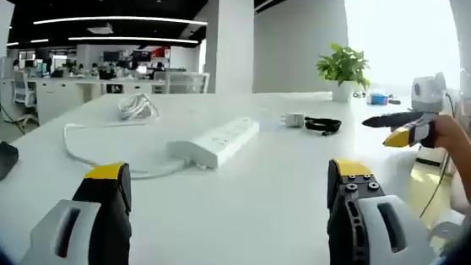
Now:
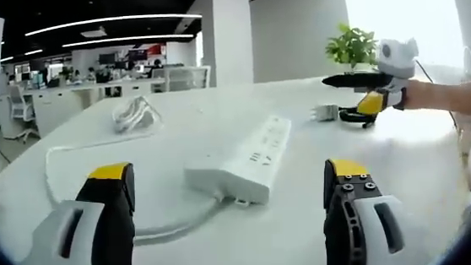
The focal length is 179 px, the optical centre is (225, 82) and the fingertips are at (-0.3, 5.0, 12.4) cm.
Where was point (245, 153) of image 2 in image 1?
[211, 136]
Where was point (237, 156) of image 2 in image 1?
[204, 136]
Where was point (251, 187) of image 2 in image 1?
[208, 156]
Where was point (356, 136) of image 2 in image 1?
[318, 141]
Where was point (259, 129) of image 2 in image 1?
[228, 124]
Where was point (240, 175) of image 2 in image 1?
[202, 147]
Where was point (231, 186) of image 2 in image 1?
[196, 154]
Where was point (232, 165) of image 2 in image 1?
[198, 141]
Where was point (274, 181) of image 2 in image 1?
[228, 159]
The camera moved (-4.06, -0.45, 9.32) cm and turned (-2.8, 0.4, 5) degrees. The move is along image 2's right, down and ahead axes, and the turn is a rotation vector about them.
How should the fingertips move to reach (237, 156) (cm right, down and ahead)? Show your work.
In image 1: (204, 136)
Lens distortion: small
Without the rotation = (204, 136) rotated by (2.8, -0.4, -5) degrees = (207, 128)
Shift in x = 207 - 237 = -30 px
Pixels from centre = 207 - 225 = -18 px
Depth = (focal length · move right - pixels from centre · move ahead) / shift = (179 · (-4.06) - (-18) · 9.32) / (-30) = (-726.74 - (-167.76)) / (-30) = -558.98 / (-30) = 18.6 cm
Right of the camera ≈ 1.3 cm
Down from the camera ≈ 8.2 cm
Offset = (right, down, depth) - fingertips = (1.3, 8.2, 18.6) - (-0.3, 5.0, 12.4) = (1.6, 3.2, 6.2) cm
If I closed now, would that point be between the fingertips? no
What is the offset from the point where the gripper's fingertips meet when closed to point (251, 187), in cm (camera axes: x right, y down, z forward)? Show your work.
In image 1: (208, 156)
Lens distortion: too large to triangulate
Estimated depth ≈ 13.9 cm
Right of the camera ≈ 2.4 cm
Down from the camera ≈ 9.4 cm
Offset = (right, down, depth) - fingertips = (2.4, 9.4, 13.9) - (-0.3, 5.0, 12.4) = (2.7, 4.4, 1.5) cm
If I closed now, would that point be between the fingertips? no
